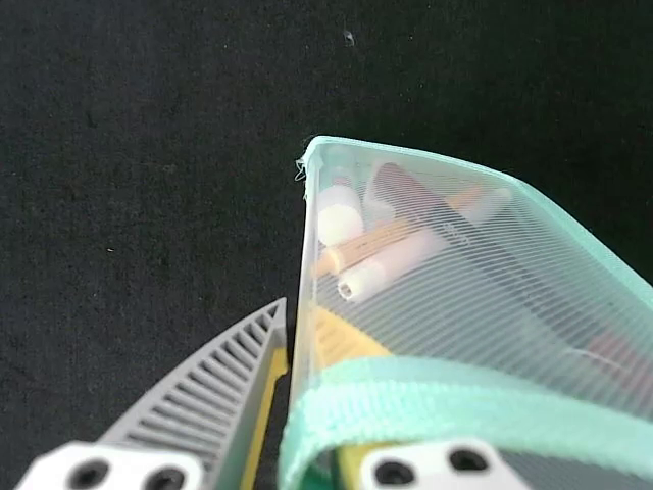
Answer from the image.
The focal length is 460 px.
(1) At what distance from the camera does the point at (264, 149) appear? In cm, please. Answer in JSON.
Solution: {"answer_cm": 23}
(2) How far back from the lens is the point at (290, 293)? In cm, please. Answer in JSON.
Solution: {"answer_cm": 25}
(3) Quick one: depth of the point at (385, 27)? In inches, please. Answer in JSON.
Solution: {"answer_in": 8}
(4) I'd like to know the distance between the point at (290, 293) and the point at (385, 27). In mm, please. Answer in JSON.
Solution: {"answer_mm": 137}
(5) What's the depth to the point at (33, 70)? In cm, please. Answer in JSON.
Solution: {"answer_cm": 22}
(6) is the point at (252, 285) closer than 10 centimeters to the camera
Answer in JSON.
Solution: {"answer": false}
